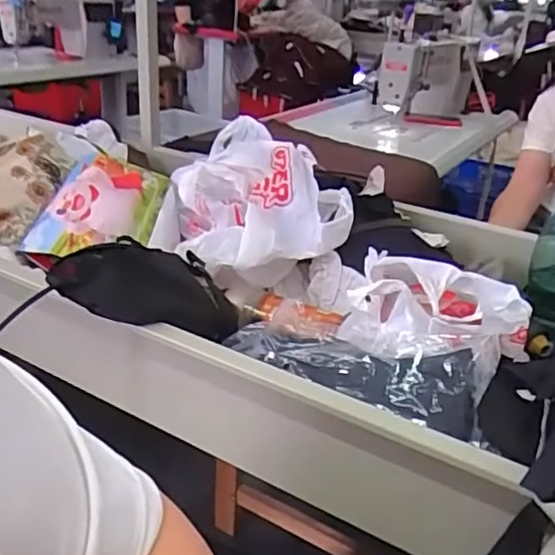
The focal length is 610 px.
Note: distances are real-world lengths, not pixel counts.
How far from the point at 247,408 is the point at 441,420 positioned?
199 mm

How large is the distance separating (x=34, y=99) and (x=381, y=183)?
205.5 centimetres

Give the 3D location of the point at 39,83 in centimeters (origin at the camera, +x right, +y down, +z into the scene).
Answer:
(-94.4, -77.0, 243.4)

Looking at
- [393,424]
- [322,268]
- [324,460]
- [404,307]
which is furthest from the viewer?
[322,268]

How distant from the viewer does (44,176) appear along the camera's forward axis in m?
0.963

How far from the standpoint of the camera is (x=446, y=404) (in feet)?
1.931

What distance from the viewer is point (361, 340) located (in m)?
0.741

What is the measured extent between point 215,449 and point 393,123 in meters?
1.239

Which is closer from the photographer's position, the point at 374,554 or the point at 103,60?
the point at 374,554

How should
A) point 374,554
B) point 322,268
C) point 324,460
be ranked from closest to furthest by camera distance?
1. point 324,460
2. point 322,268
3. point 374,554

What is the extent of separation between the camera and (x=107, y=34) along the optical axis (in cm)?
226.7

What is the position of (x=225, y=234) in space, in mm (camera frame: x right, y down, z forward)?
(-73, -61, 859)

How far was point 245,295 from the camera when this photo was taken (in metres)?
0.866

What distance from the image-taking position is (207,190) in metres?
0.953

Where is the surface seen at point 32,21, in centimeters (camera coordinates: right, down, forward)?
(-85.3, -89.1, 213.0)

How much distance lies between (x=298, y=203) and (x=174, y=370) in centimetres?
30.6

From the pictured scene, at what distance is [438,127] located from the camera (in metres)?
1.693

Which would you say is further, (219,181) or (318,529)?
(318,529)

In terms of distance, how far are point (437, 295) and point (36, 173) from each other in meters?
0.632

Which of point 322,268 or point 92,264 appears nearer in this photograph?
point 92,264

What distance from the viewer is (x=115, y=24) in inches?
87.66

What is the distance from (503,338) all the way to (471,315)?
6.3 cm

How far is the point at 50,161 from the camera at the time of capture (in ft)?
3.290
